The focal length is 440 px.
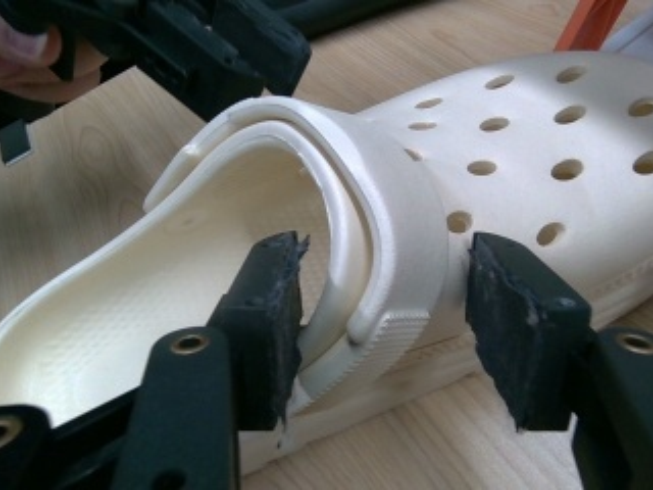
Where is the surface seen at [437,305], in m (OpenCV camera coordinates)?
(0.026, 0.014, 0.104)

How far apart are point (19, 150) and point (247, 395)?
339 millimetres

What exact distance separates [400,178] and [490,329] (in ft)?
0.121

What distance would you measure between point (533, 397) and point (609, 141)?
0.320ft

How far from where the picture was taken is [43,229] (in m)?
0.272

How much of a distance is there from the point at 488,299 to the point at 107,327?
137 millimetres

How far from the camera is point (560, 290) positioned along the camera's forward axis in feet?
0.247

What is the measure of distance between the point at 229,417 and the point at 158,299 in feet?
0.399

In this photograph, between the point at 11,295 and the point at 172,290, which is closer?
the point at 172,290

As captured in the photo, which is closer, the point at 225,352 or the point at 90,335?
the point at 225,352

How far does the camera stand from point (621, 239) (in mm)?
117

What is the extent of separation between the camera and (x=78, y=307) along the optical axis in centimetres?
16.3

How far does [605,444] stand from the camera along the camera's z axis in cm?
6.4

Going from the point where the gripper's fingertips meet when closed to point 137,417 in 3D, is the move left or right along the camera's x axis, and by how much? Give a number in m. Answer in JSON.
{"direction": "left", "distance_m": 0.039}

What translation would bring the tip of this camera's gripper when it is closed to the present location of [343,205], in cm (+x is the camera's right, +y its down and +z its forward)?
(-1.1, -1.7, -1.9)

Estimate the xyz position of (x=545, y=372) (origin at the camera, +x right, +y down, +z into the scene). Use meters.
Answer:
(0.037, 0.022, 0.073)

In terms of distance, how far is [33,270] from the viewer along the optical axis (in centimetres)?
25.4

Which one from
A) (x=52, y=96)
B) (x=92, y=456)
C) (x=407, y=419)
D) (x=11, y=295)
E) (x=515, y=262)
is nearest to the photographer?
(x=92, y=456)

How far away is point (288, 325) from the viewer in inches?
3.34

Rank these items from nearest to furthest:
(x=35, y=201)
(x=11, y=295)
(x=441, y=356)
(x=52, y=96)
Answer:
(x=441, y=356) → (x=52, y=96) → (x=11, y=295) → (x=35, y=201)

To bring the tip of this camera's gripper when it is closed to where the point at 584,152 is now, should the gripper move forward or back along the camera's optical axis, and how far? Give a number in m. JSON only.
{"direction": "forward", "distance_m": 0.022}

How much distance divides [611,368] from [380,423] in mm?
109

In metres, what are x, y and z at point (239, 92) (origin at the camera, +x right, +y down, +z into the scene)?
(-0.028, -0.049, 0.145)

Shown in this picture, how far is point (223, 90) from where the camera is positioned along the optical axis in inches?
5.63

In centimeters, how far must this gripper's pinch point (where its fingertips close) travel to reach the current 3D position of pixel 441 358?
4.2

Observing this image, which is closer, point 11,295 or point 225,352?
point 225,352

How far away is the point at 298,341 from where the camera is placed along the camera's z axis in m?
0.094
